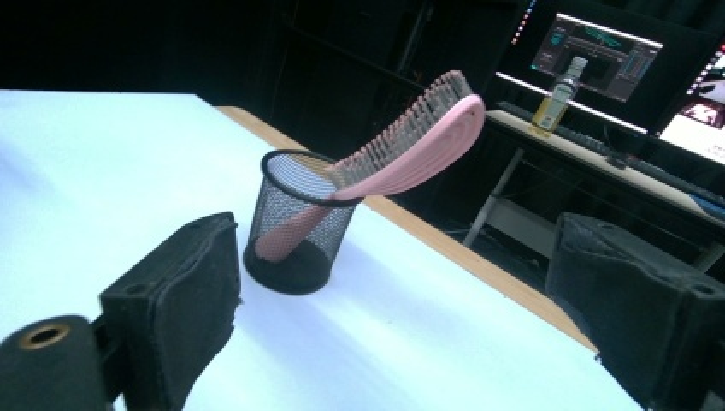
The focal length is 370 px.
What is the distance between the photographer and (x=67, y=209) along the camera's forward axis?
317mm

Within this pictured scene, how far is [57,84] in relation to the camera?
3.478ft

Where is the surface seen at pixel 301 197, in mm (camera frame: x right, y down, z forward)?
(-44, -6, 275)

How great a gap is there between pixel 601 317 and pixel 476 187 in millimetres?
1893

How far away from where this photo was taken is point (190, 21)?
1257mm

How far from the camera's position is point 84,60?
108.1cm

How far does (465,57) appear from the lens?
1.734 metres

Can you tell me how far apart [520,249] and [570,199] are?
46.4cm

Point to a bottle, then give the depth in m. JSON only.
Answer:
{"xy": [556, 103], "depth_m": 1.143}

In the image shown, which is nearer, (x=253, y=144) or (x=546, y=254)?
(x=253, y=144)

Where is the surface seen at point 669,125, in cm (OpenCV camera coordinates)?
(108.9, -28.1, 130.6)

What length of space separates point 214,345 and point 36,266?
268 mm

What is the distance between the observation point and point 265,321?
0.944ft

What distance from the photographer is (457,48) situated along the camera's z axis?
1.827 metres

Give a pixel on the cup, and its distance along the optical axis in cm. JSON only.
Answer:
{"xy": [294, 221], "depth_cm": 28.8}

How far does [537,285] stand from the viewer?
6.195 ft

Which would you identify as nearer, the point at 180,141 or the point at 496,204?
the point at 180,141

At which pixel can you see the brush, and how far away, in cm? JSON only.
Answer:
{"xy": [411, 146], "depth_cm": 23.3}

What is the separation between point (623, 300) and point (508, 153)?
73.59 inches

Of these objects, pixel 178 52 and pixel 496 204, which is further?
pixel 496 204
